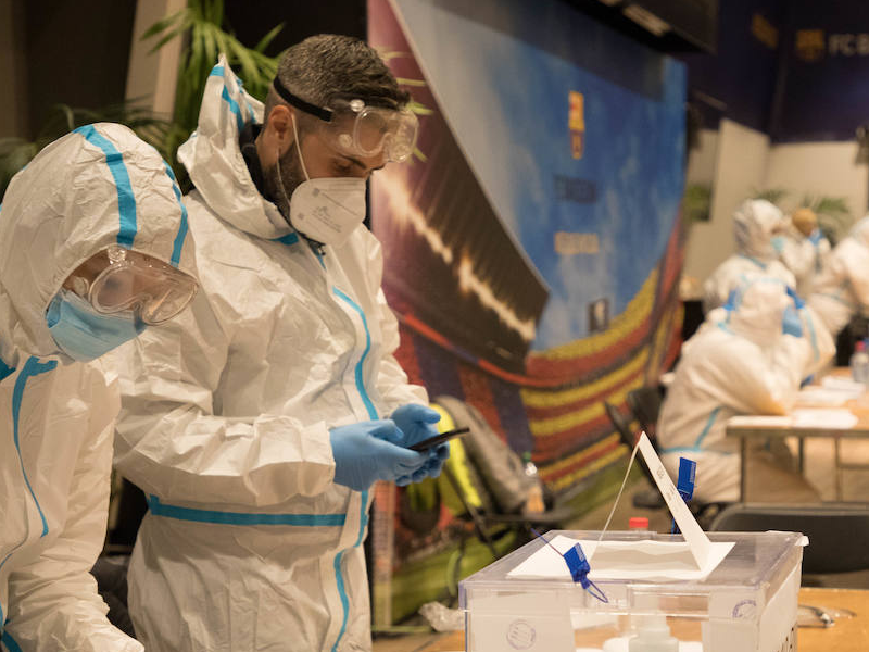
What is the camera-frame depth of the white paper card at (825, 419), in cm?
538.3
